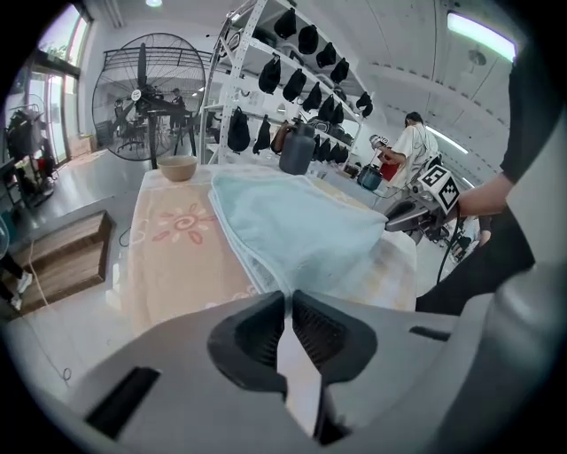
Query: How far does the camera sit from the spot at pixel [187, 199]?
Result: 25.1 centimetres
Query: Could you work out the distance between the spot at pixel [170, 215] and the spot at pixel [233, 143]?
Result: 75.4 centimetres
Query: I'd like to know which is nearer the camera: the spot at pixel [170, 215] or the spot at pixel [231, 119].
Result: the spot at pixel [170, 215]
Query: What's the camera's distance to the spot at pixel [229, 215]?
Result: 21.2 centimetres
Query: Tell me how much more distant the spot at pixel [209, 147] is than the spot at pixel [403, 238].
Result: 67.7 centimetres
